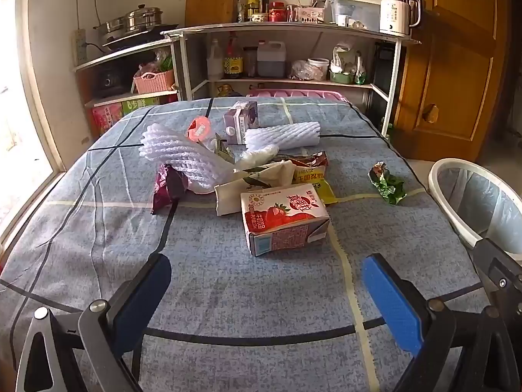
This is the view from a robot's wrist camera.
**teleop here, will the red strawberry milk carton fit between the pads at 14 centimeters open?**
Yes

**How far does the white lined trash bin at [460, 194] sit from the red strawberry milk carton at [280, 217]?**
41.4 centimeters

